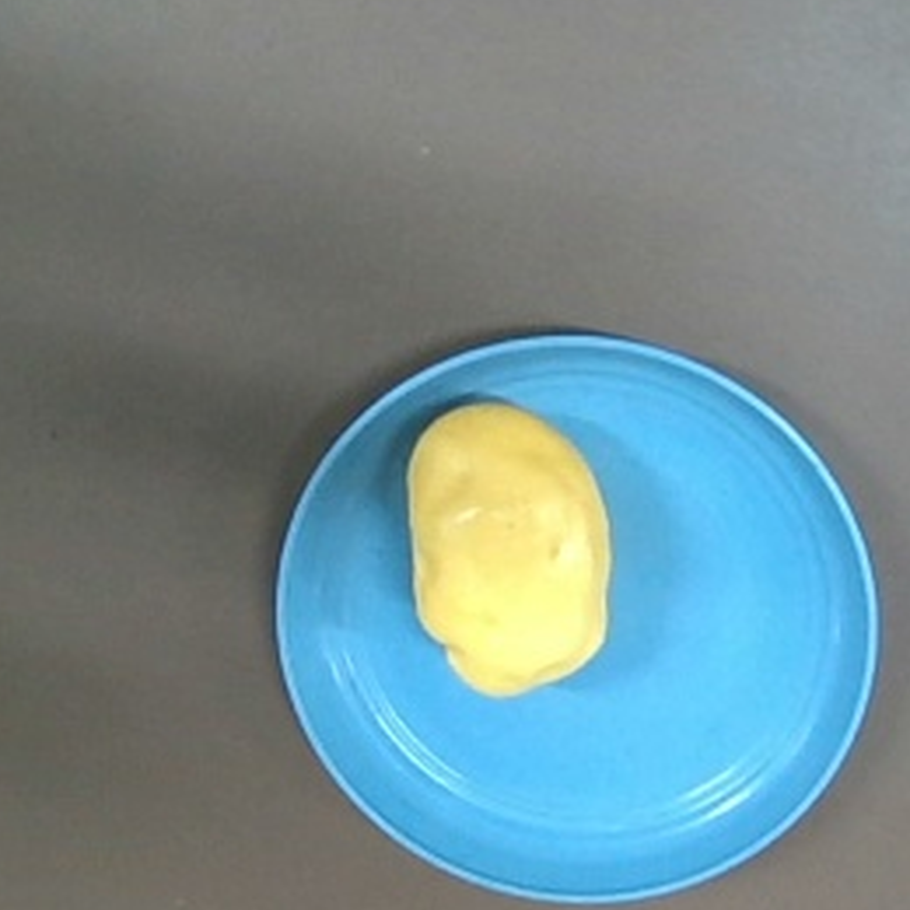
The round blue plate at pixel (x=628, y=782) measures 19 cm across.
